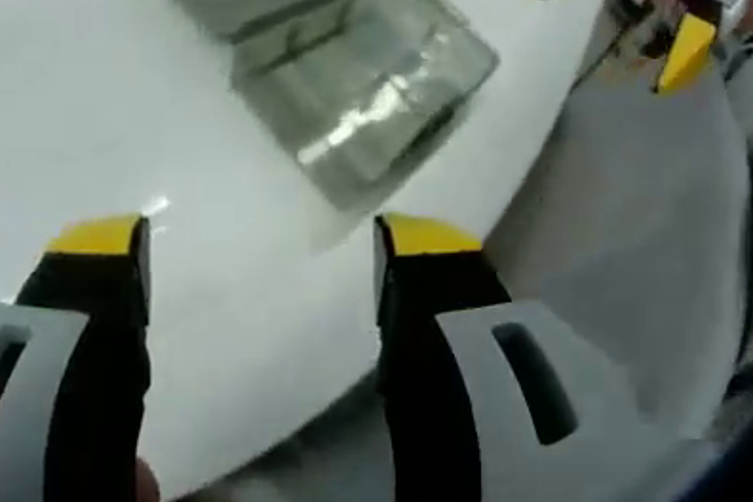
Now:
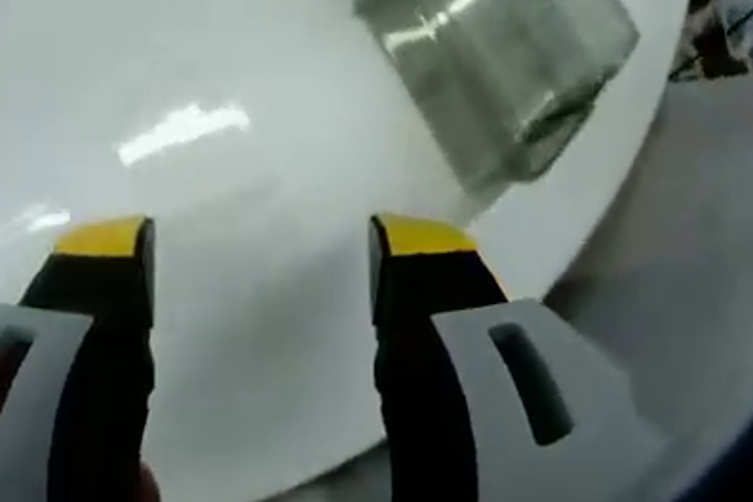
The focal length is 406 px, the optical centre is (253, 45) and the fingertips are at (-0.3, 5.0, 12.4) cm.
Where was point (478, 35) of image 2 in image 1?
[341, 91]
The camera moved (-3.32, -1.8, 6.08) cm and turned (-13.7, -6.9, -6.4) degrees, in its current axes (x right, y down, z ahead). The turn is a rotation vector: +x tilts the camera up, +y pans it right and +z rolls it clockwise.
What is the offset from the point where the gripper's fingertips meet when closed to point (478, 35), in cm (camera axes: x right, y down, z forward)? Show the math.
In image 1: (341, 91)
Lens distortion: too large to triangulate
Depth by eye ≈ 20.2 cm
Right of the camera ≈ 12.6 cm
Down from the camera ≈ -0.6 cm
From the fingertips = (right, down, depth) − fingertips = (12.6, -0.6, 20.2) − (-0.3, 5.0, 12.4) = (12.9, -5.6, 7.8) cm
If I closed now, would that point be between the fingertips? no
